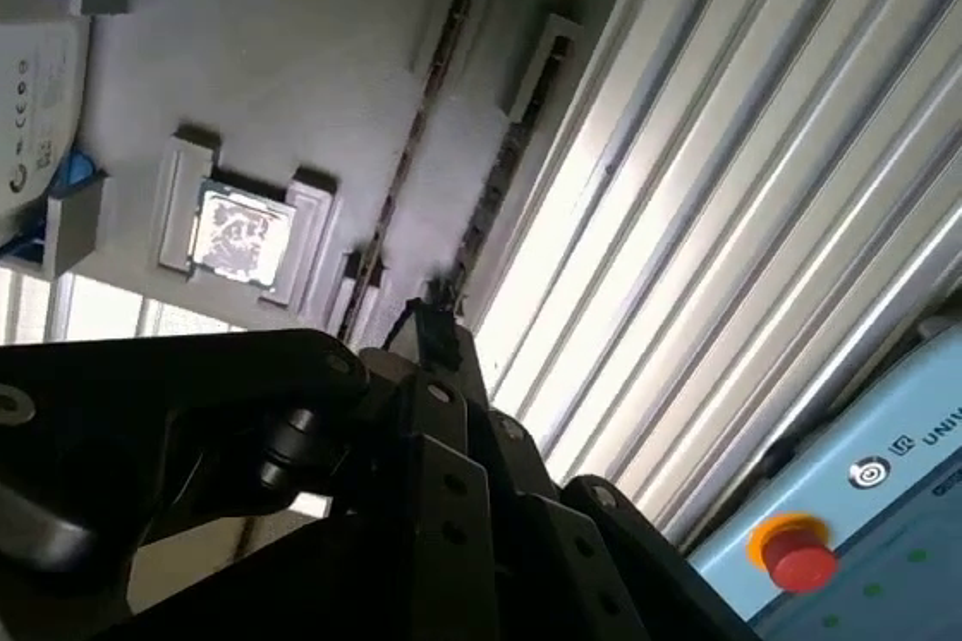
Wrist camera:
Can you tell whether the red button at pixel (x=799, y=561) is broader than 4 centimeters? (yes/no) No.
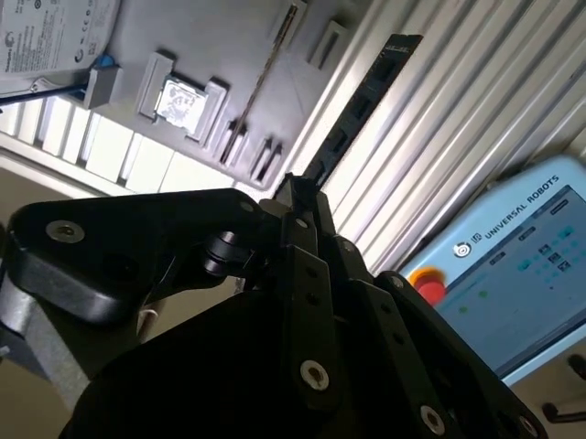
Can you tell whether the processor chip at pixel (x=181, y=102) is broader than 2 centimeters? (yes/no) Yes.
